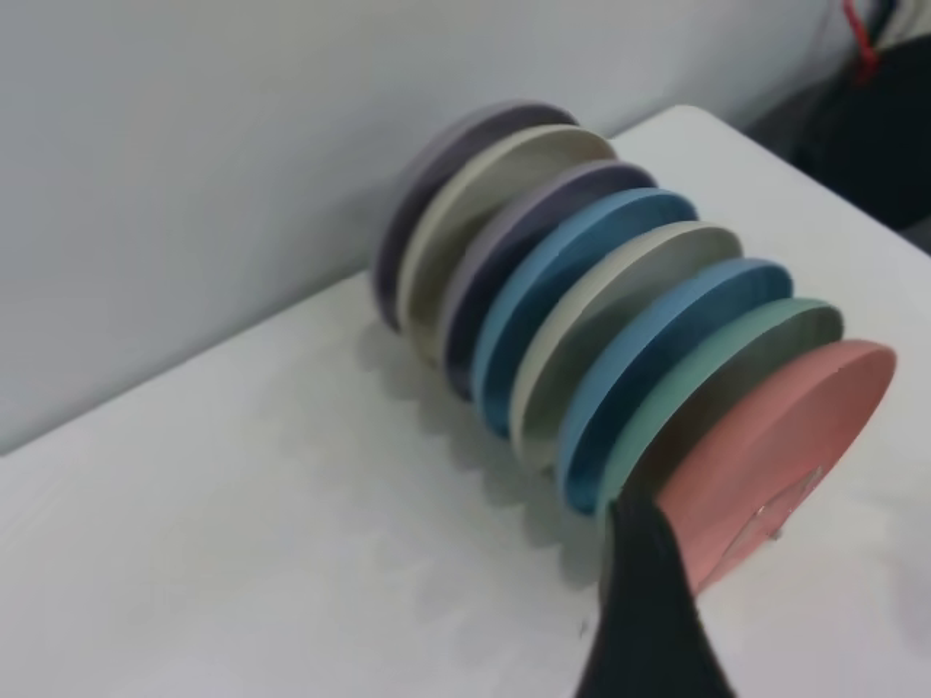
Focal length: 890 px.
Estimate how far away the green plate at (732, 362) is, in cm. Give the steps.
Actual size ≈ 14.8 cm
Opposite edges: (602, 481), (818, 301)
Size in the image = √((818 - 602)² + (481 - 301)²) = 281 px
Distance from the camera = focal length · actual size / size in the image = 890 · 14.8 / 281 = 46.9 cm
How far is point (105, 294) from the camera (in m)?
0.574
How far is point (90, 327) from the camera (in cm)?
58.5
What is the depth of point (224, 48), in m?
0.503
